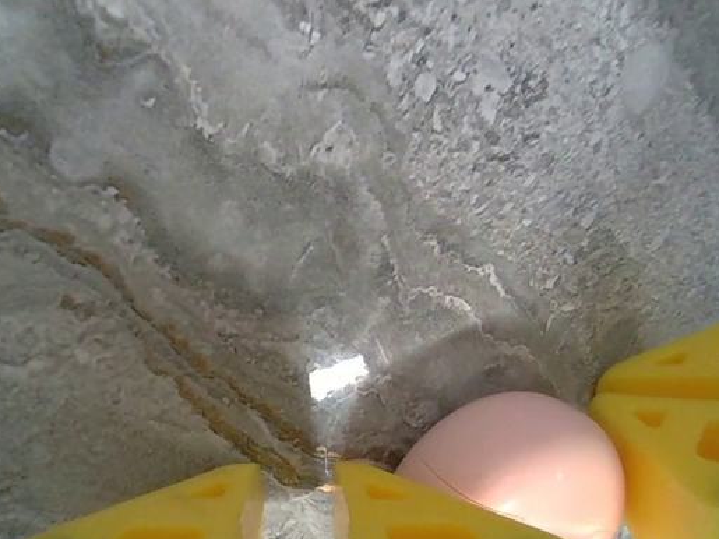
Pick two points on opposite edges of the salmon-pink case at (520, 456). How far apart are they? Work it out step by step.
Real size ≈ 3.6 cm
Endpoints: (441, 419), (624, 505)
Apparent size = √((624 − 441)² + (505 − 419)²) = 202 px
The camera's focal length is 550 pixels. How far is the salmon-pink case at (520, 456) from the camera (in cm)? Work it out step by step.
Depth = focal length × real size / apparent size = 550 × 3.6 / 202 = 9.8 cm
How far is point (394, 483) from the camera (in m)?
0.079
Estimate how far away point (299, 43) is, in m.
0.073
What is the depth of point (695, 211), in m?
0.116
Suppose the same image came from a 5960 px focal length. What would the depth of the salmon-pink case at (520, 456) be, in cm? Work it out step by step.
Depth = focal length × real size / apparent size = 5960 × 3.6 / 202 = 106.2 cm
